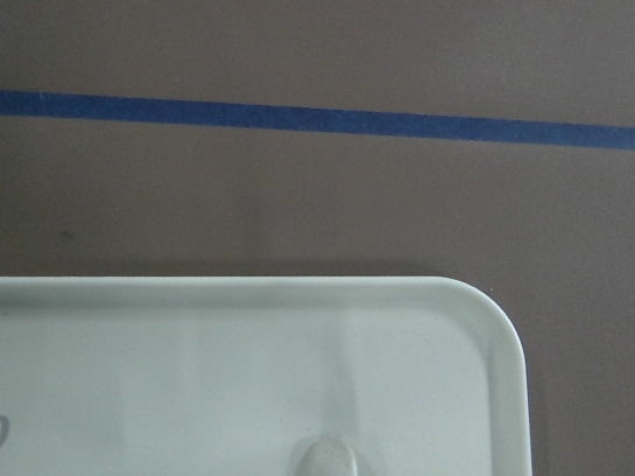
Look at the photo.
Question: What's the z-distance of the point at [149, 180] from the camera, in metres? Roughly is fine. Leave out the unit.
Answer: 0.21

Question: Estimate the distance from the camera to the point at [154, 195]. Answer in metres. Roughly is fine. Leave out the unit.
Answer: 0.21

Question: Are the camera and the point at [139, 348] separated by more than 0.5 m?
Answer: no

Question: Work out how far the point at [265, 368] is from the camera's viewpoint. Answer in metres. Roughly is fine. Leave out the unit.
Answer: 0.20

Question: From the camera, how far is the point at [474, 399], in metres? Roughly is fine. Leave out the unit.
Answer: 0.21

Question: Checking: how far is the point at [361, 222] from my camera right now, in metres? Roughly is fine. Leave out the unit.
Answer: 0.21

